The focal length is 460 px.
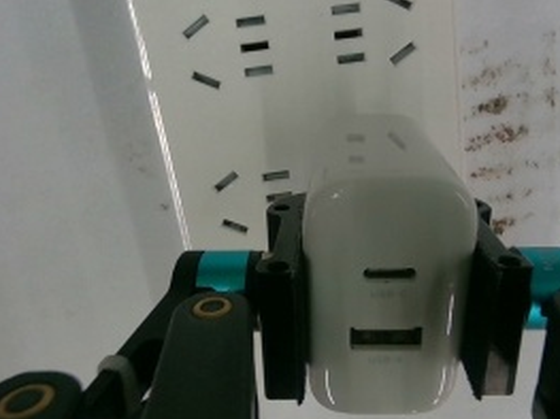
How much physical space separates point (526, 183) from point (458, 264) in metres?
0.101

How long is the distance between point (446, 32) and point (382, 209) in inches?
2.75

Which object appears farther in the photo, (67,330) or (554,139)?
(67,330)

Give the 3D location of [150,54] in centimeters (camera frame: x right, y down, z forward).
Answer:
(-3.4, -4.1, 12.5)

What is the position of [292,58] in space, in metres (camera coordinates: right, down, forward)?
(0.004, -0.041, 0.124)

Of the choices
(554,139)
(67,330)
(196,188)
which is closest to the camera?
(196,188)

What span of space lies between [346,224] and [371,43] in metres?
0.065

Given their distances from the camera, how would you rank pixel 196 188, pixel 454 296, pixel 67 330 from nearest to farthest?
1. pixel 454 296
2. pixel 196 188
3. pixel 67 330

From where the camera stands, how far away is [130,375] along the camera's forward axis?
0.227ft

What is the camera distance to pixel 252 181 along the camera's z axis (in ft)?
0.440

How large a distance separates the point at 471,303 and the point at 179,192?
0.085 m

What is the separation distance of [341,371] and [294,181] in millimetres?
60

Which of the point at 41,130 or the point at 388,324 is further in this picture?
the point at 41,130

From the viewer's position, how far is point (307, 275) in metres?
0.086

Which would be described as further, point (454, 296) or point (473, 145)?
point (473, 145)

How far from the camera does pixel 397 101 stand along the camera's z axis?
0.416 ft

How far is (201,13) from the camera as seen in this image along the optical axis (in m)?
0.122

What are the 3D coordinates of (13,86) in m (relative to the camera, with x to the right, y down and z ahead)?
(-0.085, -0.040, 0.156)

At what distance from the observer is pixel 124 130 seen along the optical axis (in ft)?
0.522

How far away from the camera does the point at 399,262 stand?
0.082m

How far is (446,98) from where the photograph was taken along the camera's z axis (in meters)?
0.126

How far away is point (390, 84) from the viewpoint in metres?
0.126
